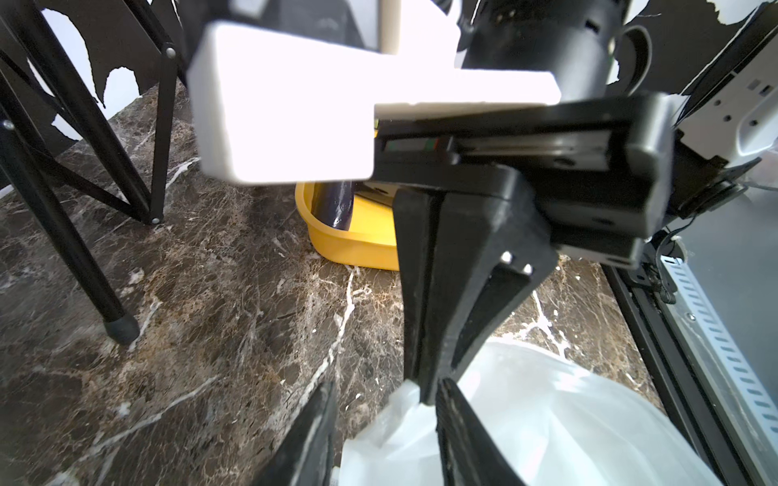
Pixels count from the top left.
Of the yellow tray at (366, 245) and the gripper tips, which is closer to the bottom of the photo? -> The gripper tips are nearer the bottom of the photo than the yellow tray at (366, 245).
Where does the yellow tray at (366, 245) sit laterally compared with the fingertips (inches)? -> Approximately 0.6 in to the left.
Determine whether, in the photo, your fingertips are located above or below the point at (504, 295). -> The fingertips appear below the point at (504, 295) in the photo.
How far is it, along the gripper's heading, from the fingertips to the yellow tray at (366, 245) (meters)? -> Something like 0.165 m.
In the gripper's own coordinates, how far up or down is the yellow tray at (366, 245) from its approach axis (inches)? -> It's 1.5 in down.
